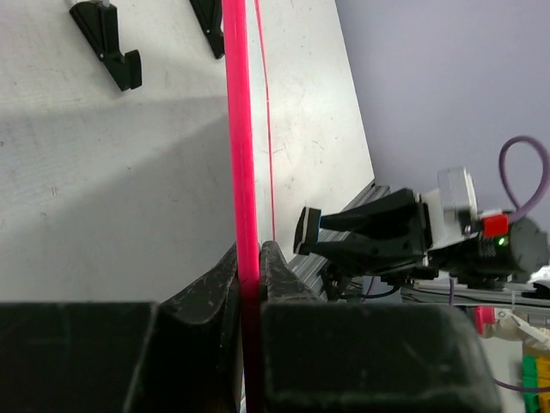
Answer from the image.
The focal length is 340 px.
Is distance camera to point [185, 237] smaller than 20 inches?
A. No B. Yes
B. Yes
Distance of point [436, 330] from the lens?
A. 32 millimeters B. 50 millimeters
A. 32 millimeters
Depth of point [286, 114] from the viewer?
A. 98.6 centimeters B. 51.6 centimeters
B. 51.6 centimeters
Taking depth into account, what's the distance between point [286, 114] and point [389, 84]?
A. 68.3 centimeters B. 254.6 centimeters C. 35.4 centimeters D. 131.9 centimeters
C. 35.4 centimeters
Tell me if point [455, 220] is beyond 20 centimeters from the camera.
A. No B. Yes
B. Yes
